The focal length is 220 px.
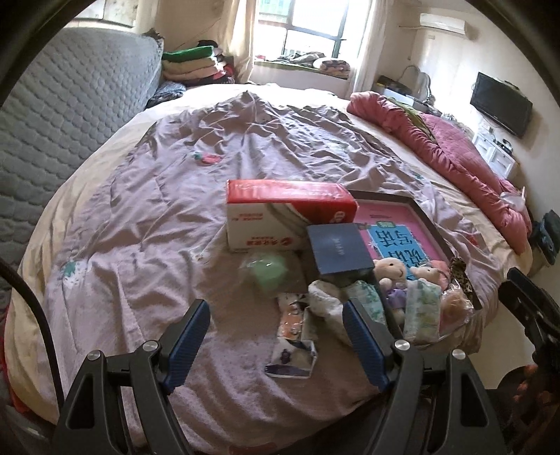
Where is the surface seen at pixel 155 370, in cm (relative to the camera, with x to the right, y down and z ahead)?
(-4.7, 4.8, 6.2)

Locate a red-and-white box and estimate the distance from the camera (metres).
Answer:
(287, 214), 0.266 metres

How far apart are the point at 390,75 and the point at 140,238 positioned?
378.1cm

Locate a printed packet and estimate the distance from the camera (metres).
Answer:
[292,343], 0.202 metres

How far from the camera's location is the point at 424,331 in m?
0.191

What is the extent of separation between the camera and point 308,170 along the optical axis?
0.478 meters

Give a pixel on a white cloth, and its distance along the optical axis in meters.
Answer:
(326, 298), 0.209 meters

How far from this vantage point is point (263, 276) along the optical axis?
9.34 inches

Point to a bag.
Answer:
(268, 271)

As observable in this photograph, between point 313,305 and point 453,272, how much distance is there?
0.259m

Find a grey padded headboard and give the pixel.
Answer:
(63, 116)

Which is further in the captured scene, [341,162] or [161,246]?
[341,162]

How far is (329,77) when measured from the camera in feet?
7.482

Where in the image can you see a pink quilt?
[455,151]

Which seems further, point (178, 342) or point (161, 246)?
point (161, 246)

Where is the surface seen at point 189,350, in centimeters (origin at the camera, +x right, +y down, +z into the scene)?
(-4.0, 4.8, 8.4)

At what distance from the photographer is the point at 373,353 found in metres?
0.073

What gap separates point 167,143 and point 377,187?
1.845 ft

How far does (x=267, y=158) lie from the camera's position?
477 millimetres

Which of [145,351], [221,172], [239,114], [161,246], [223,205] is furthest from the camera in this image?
[239,114]

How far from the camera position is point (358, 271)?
0.239 metres

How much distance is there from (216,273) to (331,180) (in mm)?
332

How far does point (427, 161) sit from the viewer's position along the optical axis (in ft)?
2.507
